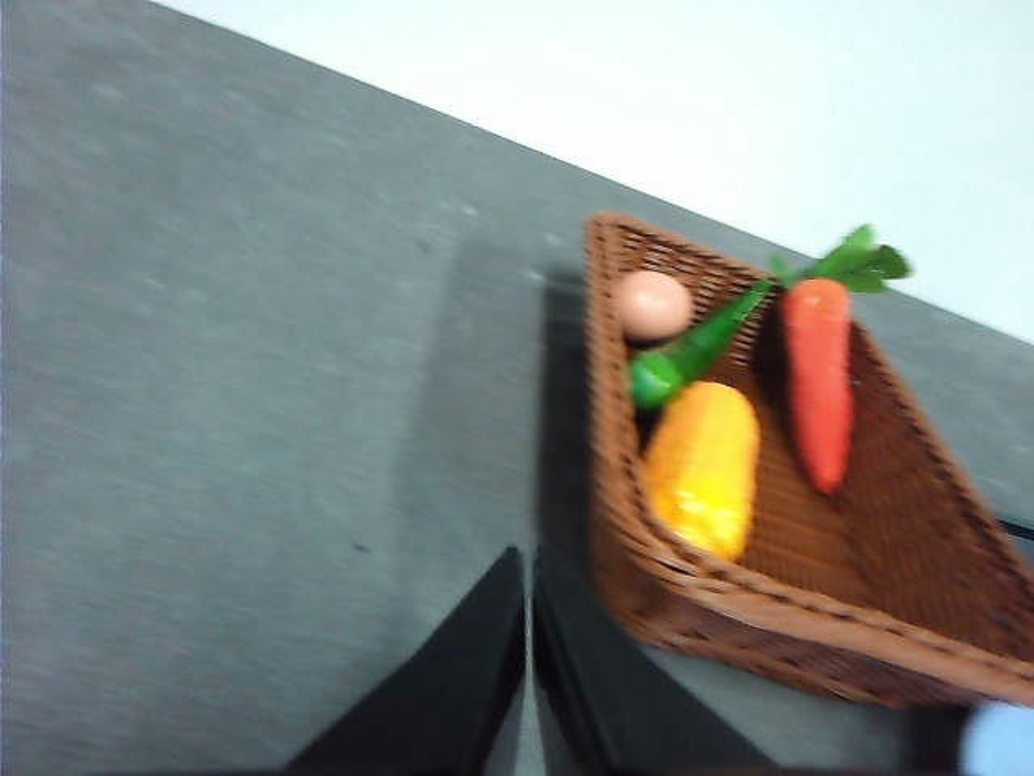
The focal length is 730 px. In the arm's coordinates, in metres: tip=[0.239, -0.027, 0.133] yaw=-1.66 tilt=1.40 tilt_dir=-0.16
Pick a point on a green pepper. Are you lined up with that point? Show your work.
Green pepper: pixel (693, 346)
Going straight down, the gripper lands: below the image
Gap right in the image: about 0.124 m
Gap up in the image: about 0.275 m
Image right, in the arm's axes = (cos(yaw), sin(yaw)) = (cos(-1.66), sin(-1.66)) = (-0.089, -0.996)
Image up, in the arm's axes = (-sin(yaw), cos(yaw)) = (0.996, -0.089)
Move = gap right * image right + gap up * image up = 0.124 * (-0.089, -0.996) + 0.275 * (0.996, -0.089) = (0.263, -0.148) m
New position = tip + move = (0.239, -0.027) + (0.263, -0.148) = (0.502, -0.175) m
Distance to move = sqrt(0.263^2 + (-0.148)^2) = 0.302 m
Lined up (within 0.02 m)? 0.302 >= 0.02, so no
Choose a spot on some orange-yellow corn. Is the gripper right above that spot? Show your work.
Orange-yellow corn: pixel (703, 466)
Going straight down, the gripper lands: below the image
Gap right in the image: about 0.092 m
Gap up in the image: about 0.136 m
Image right, in the arm's axes = (cos(yaw), sin(yaw)) = (cos(-1.66), sin(-1.66)) = (-0.089, -0.996)
Image up, in the arm's axes = (-sin(yaw), cos(yaw)) = (0.996, -0.089)
Move = gap right * image right + gap up * image up = 0.092 * (-0.089, -0.996) + 0.136 * (0.996, -0.089) = (0.127, -0.104) m
New position = tip + move = (0.239, -0.027) + (0.127, -0.104) = (0.366, -0.131) m
Distance to move = sqrt(0.127^2 + (-0.104)^2) = 0.164 m
Lined up (within 0.02 m)? 0.164 >= 0.02, so no
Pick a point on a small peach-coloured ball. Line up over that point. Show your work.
Small peach-coloured ball: pixel (650, 301)
Going straight down, the gripper lands: below the image
Gap right in the image: about 0.099 m
Gap up in the image: about 0.305 m
Image right, in the arm's axes = (cos(yaw), sin(yaw)) = (cos(-1.66), sin(-1.66)) = (-0.089, -0.996)
Image up, in the arm's axes = (-sin(yaw), cos(yaw)) = (0.996, -0.089)
Move = gap right * image right + gap up * image up = 0.099 * (-0.089, -0.996) + 0.305 * (0.996, -0.089) = (0.295, -0.126) m
New position = tip + move = (0.239, -0.027) + (0.295, -0.126) = (0.534, -0.153) m
Distance to move = sqrt(0.295^2 + (-0.126)^2) = 0.321 m
Already lined up (within 0.02 m)? 0.321 >= 0.02, so no
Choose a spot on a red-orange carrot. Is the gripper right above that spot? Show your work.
Red-orange carrot: pixel (819, 377)
Going straight down, the gripper lands: below the image
Gap right in the image: about 0.201 m
Gap up in the image: about 0.276 m
Image right, in the arm's axes = (cos(yaw), sin(yaw)) = (cos(-1.66), sin(-1.66)) = (-0.089, -0.996)
Image up, in the arm's axes = (-sin(yaw), cos(yaw)) = (0.996, -0.089)
Move = gap right * image right + gap up * image up = 0.201 * (-0.089, -0.996) + 0.276 * (0.996, -0.089) = (0.257, -0.225) m
New position = tip + move = (0.239, -0.027) + (0.257, -0.225) = (0.496, -0.252) m
Distance to move = sqrt(0.257^2 + (-0.225)^2) = 0.342 m
Lined up (within 0.02 m)? 0.342 >= 0.02, so no
